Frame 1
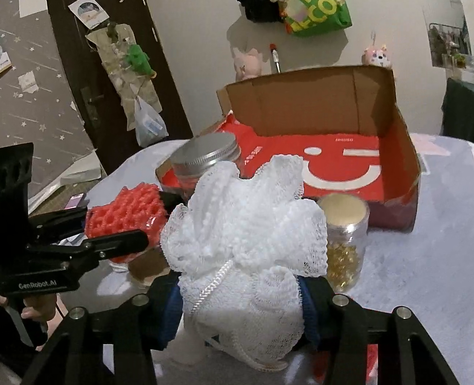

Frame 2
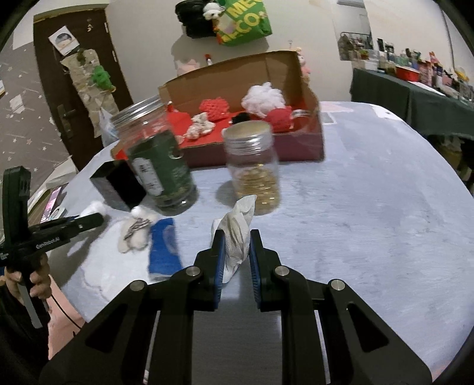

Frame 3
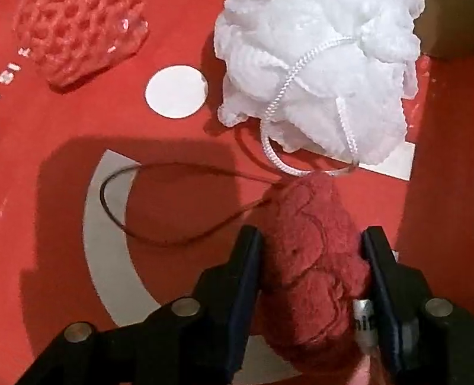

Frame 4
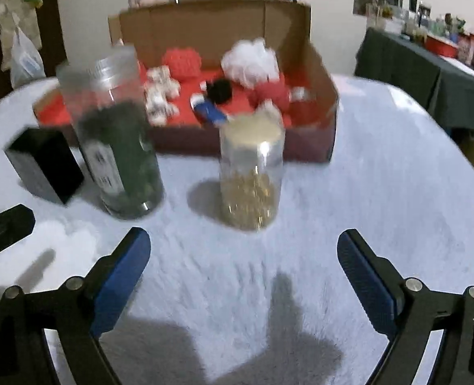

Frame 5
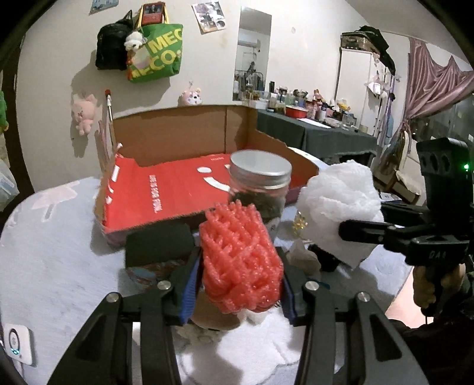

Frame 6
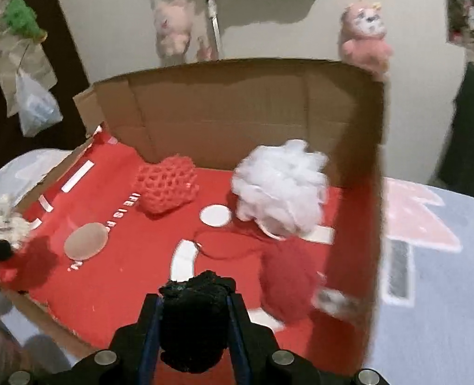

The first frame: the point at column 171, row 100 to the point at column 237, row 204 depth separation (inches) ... 58.6
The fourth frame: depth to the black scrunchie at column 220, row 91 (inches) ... 12.2
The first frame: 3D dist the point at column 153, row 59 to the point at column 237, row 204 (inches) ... 68.3
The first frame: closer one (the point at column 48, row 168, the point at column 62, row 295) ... point at column 62, row 295
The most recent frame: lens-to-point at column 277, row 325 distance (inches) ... 7.8
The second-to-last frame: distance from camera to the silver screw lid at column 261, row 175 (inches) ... 5.5
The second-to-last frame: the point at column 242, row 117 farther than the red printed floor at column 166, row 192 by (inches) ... 5.1
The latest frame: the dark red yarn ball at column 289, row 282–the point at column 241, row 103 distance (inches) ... 7.5
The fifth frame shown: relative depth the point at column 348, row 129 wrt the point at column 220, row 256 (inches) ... 43.4
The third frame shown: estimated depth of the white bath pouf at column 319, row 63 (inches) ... 4.6
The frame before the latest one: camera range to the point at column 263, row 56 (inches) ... 43.4
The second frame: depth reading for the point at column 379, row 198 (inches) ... 5.6
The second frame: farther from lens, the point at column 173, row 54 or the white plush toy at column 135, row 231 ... point at column 173, row 54
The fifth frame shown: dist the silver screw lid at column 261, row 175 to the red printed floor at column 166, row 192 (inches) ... 9.2
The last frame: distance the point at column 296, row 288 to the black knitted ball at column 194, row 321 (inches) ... 4.0
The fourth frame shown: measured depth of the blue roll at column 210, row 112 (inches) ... 10.7
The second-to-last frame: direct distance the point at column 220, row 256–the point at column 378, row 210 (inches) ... 5.8
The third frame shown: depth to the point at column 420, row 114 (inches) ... 6.5
